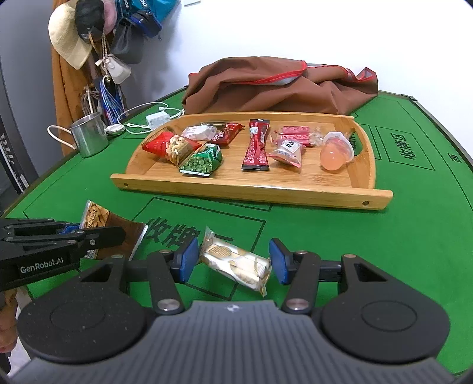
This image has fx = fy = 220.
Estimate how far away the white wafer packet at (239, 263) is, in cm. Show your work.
Actual span ≈ 5.0 cm
Edge pixels: (202, 243), (268, 279)
Span in the image = √((268 - 202)² + (279 - 243)²) = 75 px
Depth = focal length · actual span / span in the image = 220 · 5.0 / 75 = 14.7 cm
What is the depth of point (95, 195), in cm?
31.6
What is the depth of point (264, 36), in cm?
72.0
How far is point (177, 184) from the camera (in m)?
0.268
